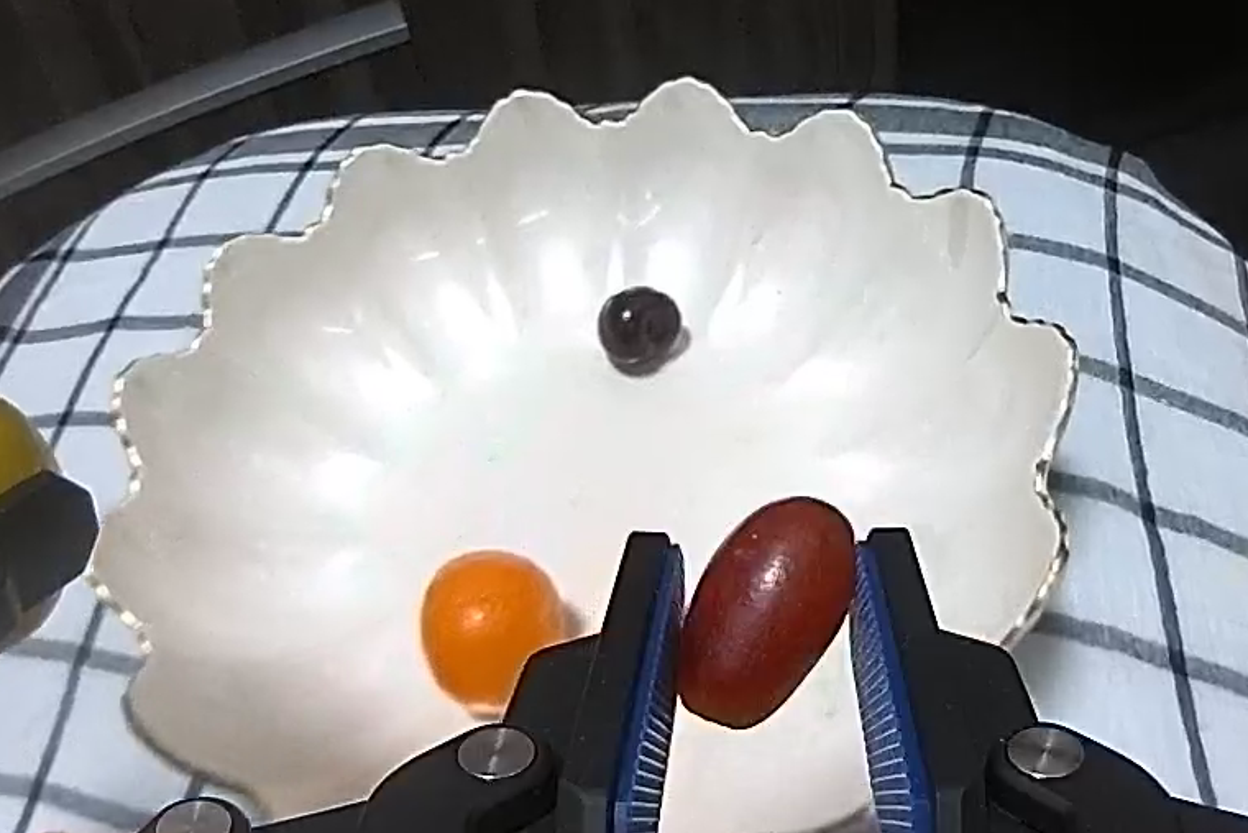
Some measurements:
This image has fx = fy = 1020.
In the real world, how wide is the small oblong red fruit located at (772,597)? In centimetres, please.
~1.7 centimetres.
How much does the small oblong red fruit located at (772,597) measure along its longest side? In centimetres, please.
~2.9 centimetres.
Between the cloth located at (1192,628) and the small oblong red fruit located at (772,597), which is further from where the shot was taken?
The cloth.
